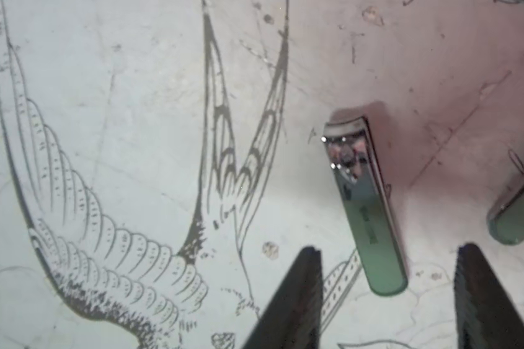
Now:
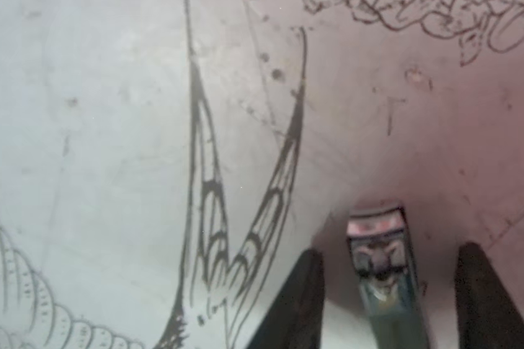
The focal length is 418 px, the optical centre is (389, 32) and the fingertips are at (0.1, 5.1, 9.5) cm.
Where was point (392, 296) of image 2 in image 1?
[360, 182]
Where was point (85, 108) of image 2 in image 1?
[126, 51]
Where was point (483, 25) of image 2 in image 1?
out of view
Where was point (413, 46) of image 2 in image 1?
out of view
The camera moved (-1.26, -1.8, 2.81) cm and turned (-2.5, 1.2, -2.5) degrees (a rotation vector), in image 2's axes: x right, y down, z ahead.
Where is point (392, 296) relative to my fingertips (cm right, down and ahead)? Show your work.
Match in image 1: (360, 182)
Lens distortion: small
With the camera's turn undone = (360, 182) rotated by (2.5, -1.2, 2.5) degrees = (346, 160)
Disparity in y = 160 - 296 = -136 px
Pixels from centre = 160 - 32 = 128 px
Depth = (focal length * move down - pixels from centre * move ahead) / disparity = (418 * (-1.8) - 128 * 2.81) / (-136) = (-752.4 - 359.68) / (-136) = -1112.08 / (-136) = 8.2 cm
Right of the camera: about 0.1 cm
Down from the camera: about 4.8 cm
From the fingertips = (right, down, depth) - fingertips = (0.1, 4.8, 8.2) - (0.1, 5.1, 9.5) = (0.0, -0.3, -1.3) cm
Between the fingers? yes
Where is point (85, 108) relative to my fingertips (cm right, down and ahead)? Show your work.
Match in image 1: (126, 51)
Lens distortion: small
With the camera's turn undone = (126, 51) rotated by (2.5, -1.2, 2.5) degrees = (114, 21)
Disparity in y = 21 - 108 = -87 px
Pixels from centre = 21 - 32 = -11 px
Depth = (focal length * move down - pixels from centre * move ahead) / disparity = (418 * (-1.8) - (-11) * 2.81) / (-87) = (-752.4 - (-30.91)) / (-87) = -721.49 / (-87) = 8.3 cm
Right of the camera = (x - centre x) * depth / focal length = (85 - 389) * 8.3 / 418 = -6.0 cm
Down from the camera = (y - centre y) * depth / focal length = (108 - 32) * 8.3 / 418 = 1.5 cm
From the fingertips = (right, down, depth) - fingertips = (-6.0, 1.5, 8.3) - (0.1, 5.1, 9.5) = (-6.1, -3.6, -1.2) cm
Between the fingers? no
